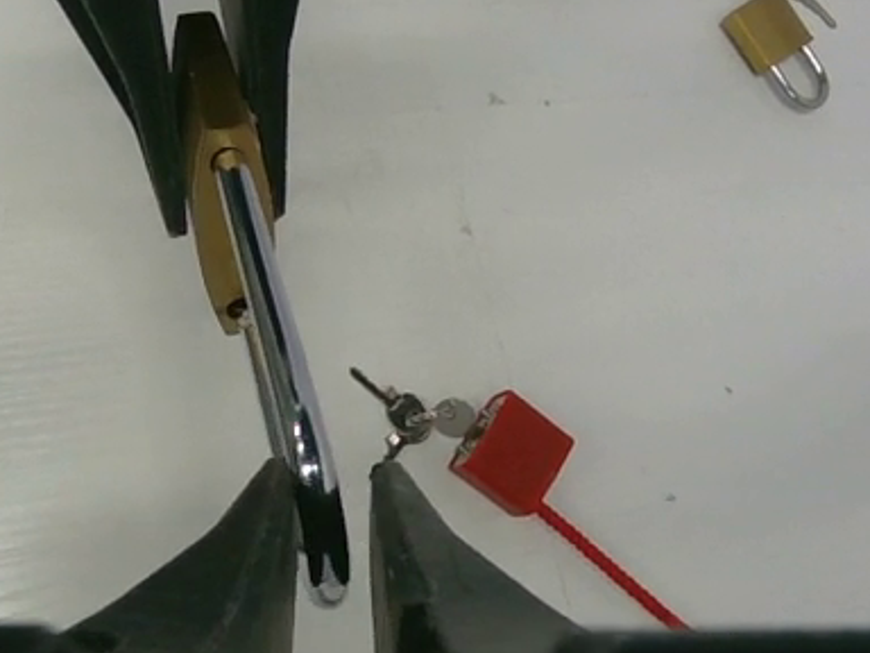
What's the end-to-end length of the brass padlock near (766, 28)? -> 2.3 inches
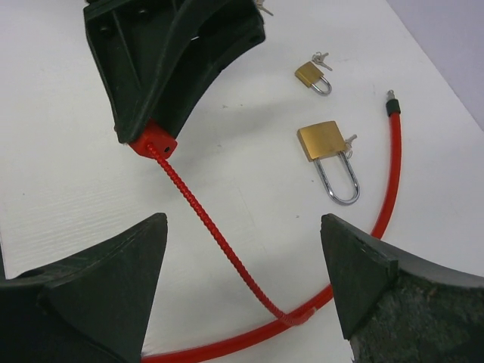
What's the end-to-end length of the small padlock near (308, 73)? -> 2.3 inches
